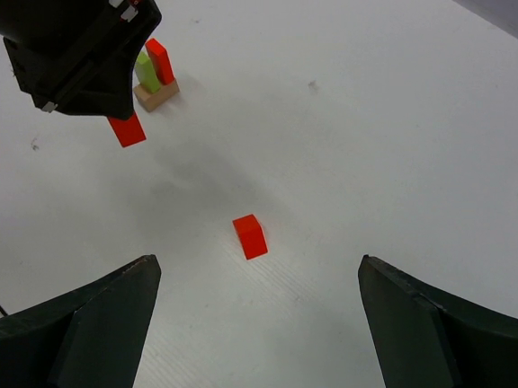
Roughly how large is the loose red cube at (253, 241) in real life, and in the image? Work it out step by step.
Actual span: about 4.6 cm
Edge pixels: (244, 217), (259, 256)
Apparent span = sqrt((259 - 244)^2 + (256 - 217)^2) = 42 px
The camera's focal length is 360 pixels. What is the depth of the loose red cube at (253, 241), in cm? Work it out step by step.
Distance from the camera = focal length * actual span / apparent span = 360 * 4.6 / 42 = 39.4 cm
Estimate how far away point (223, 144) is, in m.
0.430
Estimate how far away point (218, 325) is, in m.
0.360
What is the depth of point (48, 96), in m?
0.218
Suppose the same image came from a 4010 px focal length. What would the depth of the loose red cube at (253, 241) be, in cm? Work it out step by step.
Distance from the camera = focal length * actual span / apparent span = 4010 * 4.6 / 42 = 439.2 cm
